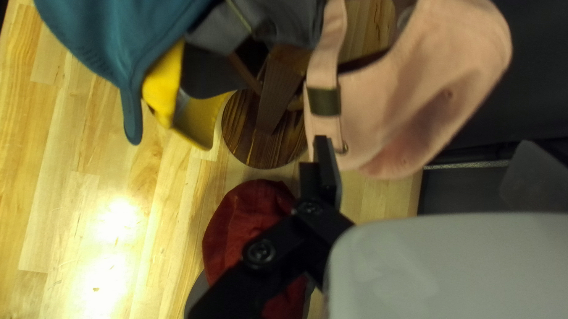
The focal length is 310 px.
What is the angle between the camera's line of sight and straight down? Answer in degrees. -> ~8°
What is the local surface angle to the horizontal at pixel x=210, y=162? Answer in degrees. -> ~0°
